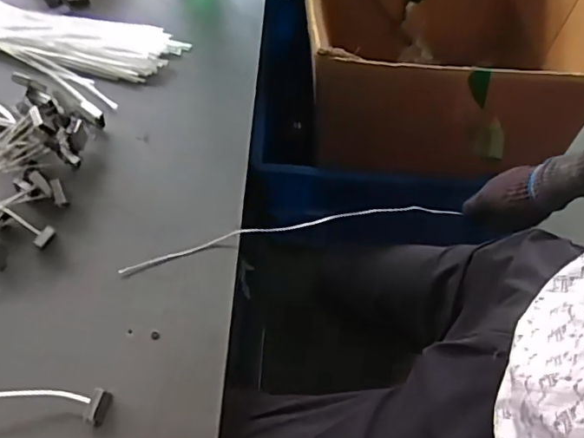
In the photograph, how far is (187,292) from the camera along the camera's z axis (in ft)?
2.268

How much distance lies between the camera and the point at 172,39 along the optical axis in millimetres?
894

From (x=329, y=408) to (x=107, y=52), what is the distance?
24.20 inches

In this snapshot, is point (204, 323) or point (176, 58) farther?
point (176, 58)

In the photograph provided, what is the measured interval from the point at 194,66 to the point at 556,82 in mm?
558

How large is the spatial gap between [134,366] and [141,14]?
1.952ft

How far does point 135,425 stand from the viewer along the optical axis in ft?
2.034

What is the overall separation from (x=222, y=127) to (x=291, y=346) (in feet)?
1.819

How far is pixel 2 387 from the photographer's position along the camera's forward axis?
2.128 ft

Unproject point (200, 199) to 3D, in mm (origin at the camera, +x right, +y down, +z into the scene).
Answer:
(-121, -27, 775)

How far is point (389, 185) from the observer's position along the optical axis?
1078 millimetres

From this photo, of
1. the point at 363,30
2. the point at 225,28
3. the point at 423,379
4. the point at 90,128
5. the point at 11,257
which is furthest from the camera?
the point at 363,30

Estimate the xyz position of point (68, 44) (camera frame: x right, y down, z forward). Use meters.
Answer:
(-0.335, -0.265, 0.890)

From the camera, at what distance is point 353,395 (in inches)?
26.64

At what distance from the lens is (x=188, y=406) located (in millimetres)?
616

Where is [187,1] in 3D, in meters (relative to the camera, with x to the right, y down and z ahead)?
(-0.172, -0.368, 0.967)

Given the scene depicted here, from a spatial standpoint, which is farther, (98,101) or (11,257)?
(98,101)

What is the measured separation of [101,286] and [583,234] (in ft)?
2.264

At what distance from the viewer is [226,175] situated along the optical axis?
798 millimetres

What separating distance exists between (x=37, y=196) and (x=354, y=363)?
27.99 inches

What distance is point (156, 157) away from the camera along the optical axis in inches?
31.87

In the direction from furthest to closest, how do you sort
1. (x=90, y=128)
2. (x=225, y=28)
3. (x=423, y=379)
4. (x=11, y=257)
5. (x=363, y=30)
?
(x=363, y=30)
(x=225, y=28)
(x=90, y=128)
(x=11, y=257)
(x=423, y=379)

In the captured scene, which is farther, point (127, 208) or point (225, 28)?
point (225, 28)
